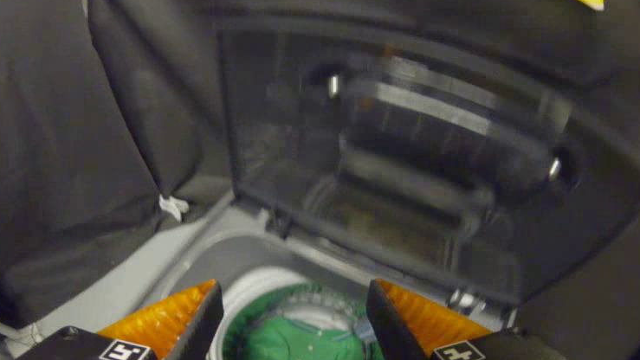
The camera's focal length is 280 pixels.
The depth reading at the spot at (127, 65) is 0.600 m.
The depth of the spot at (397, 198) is 0.226 m.
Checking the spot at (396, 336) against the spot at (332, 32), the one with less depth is the spot at (396, 336).
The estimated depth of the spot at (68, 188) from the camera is 0.510 m.
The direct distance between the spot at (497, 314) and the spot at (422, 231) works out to 0.161 m.
